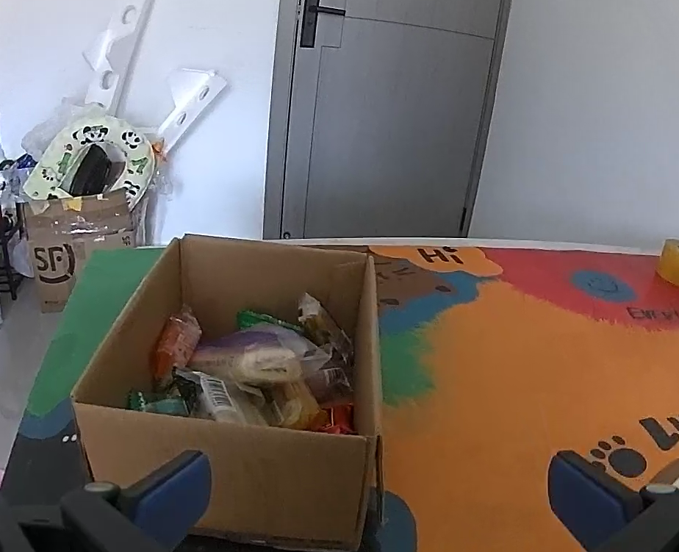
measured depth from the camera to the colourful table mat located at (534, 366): 19in
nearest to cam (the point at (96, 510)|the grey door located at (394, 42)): the point at (96, 510)
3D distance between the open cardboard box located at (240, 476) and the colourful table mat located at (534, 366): 13in
